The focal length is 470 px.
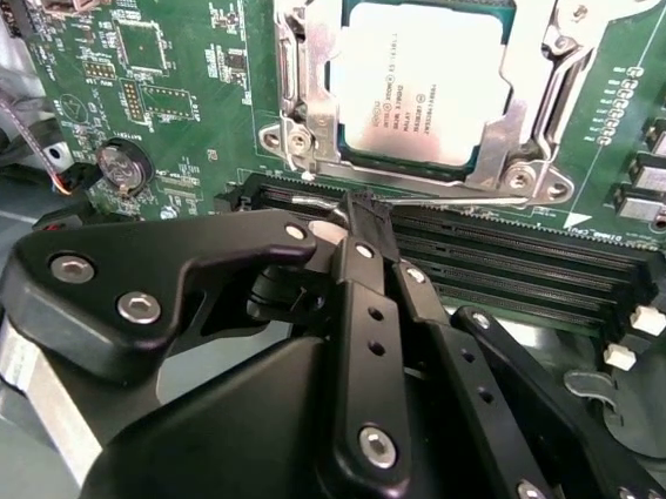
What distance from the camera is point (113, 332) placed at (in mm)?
66

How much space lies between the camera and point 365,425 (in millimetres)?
67

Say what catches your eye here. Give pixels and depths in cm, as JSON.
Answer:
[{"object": "lowered cpu cover", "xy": [535, 98], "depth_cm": 12.2}]

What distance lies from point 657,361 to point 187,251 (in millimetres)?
179

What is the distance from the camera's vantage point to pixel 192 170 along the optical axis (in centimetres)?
18.3

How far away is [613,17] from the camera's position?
0.108m

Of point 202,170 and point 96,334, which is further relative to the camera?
point 202,170

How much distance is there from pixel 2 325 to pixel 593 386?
0.177 m

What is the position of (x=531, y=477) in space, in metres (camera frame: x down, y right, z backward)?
(0.035, 0.031, -0.072)

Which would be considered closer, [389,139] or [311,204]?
[389,139]

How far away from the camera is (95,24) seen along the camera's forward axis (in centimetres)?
15.2

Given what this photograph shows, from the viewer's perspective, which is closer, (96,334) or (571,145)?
(96,334)

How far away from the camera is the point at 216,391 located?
68 millimetres

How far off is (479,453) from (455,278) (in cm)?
10.9

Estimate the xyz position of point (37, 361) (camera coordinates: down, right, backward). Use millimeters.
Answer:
(17, -45, -69)

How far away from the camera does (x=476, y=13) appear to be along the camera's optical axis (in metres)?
0.111

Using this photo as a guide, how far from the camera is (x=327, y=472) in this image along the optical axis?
6.2cm

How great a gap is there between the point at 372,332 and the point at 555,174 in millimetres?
85
